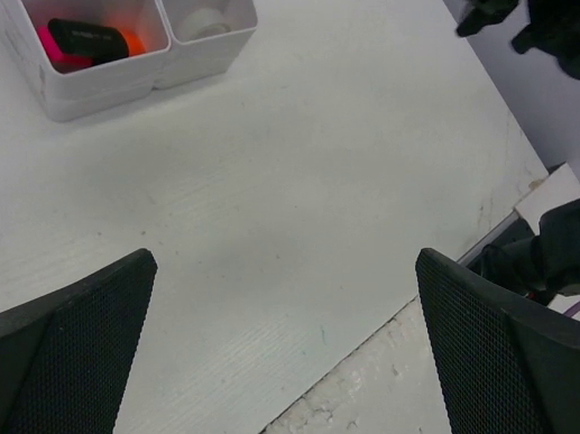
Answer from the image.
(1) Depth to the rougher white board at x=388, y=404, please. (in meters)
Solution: The depth is 0.415 m.
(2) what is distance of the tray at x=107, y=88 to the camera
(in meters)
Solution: 0.345 m, roughly.
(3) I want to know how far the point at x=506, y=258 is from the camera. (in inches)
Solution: Roughly 19.4 in.
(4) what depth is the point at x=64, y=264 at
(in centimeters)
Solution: Approximately 33.0 cm.
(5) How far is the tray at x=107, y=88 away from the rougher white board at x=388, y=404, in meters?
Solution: Just about 0.373 m.
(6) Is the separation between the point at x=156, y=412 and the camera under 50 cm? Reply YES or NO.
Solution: YES
